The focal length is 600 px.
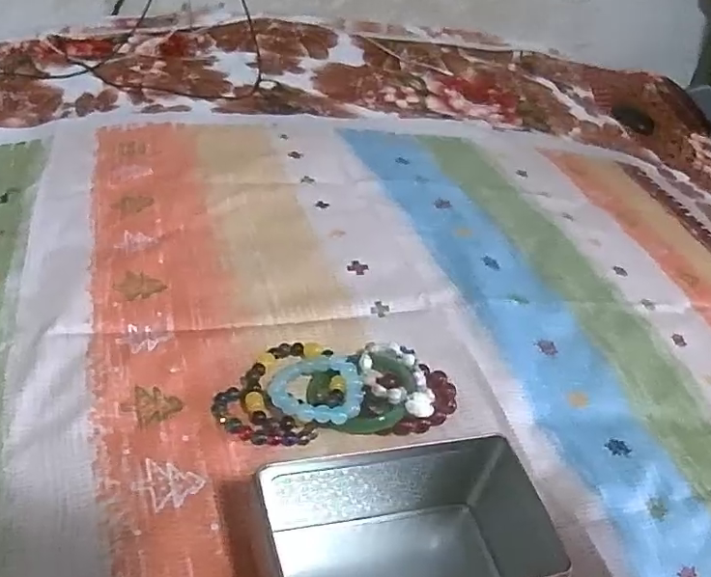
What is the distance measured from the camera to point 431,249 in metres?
0.590

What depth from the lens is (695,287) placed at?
2.253 ft

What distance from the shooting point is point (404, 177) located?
2.365 feet

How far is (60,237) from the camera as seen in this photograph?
0.502 meters

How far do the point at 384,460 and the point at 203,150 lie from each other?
505 millimetres

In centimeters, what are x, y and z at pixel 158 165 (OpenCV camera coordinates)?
(-21.5, -14.6, 63.7)

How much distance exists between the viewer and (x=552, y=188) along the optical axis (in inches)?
31.79

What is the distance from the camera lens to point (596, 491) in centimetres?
36.8

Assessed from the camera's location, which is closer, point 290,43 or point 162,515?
point 162,515

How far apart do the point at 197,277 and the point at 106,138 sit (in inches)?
12.48

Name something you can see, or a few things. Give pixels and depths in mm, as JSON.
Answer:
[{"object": "tin", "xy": [410, 552], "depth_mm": 311}]

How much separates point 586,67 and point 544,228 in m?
0.759

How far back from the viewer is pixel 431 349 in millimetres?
464

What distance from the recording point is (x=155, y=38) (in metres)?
0.939

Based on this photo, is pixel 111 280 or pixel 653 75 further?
pixel 653 75

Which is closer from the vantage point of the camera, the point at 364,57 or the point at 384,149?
the point at 384,149

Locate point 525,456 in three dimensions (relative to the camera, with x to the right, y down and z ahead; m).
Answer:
(0.120, 0.113, 0.390)

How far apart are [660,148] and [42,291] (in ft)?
3.742
